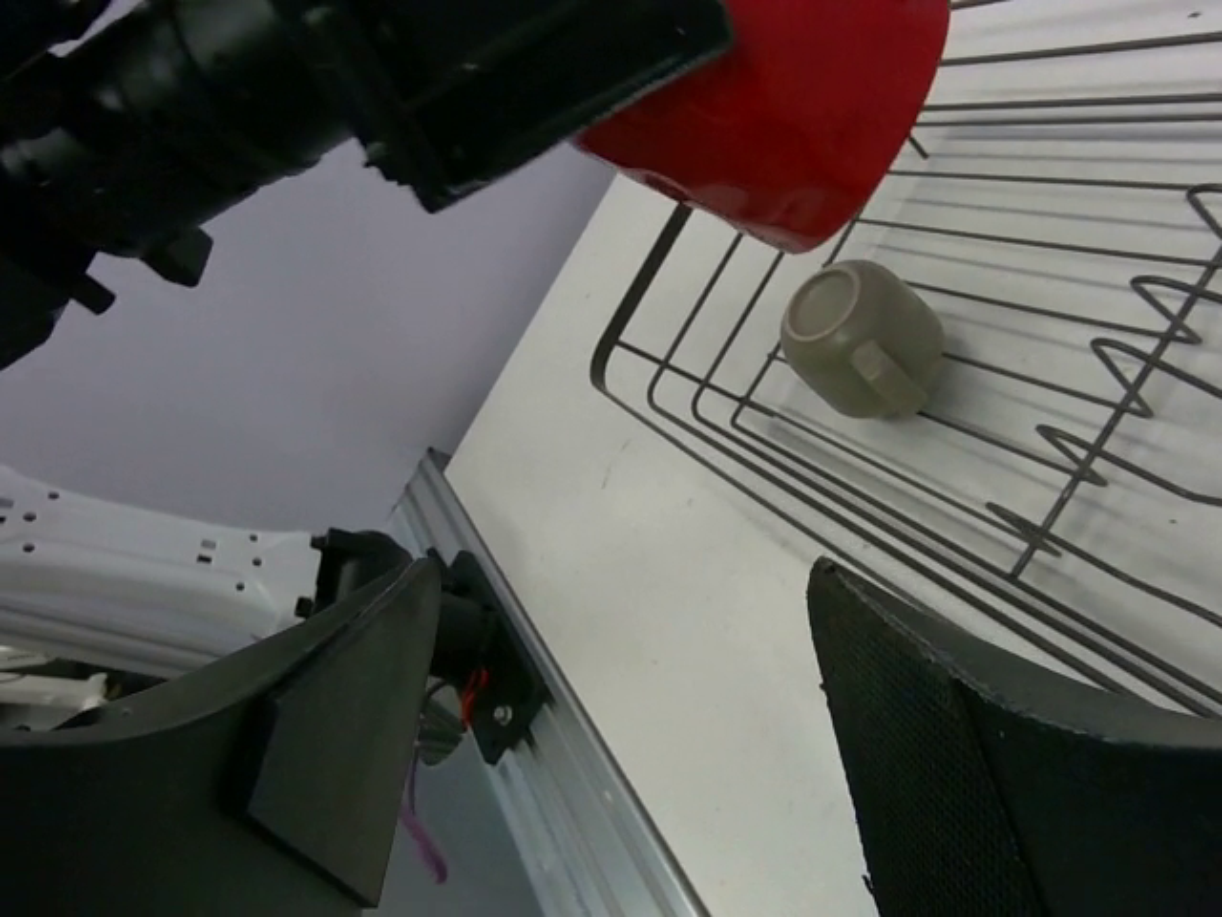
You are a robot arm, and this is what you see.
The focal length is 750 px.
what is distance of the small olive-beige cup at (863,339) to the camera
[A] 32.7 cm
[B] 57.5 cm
A
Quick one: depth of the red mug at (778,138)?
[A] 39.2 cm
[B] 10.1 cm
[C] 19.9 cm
C
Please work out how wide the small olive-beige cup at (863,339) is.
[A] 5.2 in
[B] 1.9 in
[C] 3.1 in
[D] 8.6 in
C
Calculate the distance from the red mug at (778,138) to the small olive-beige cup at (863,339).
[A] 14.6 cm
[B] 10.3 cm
A
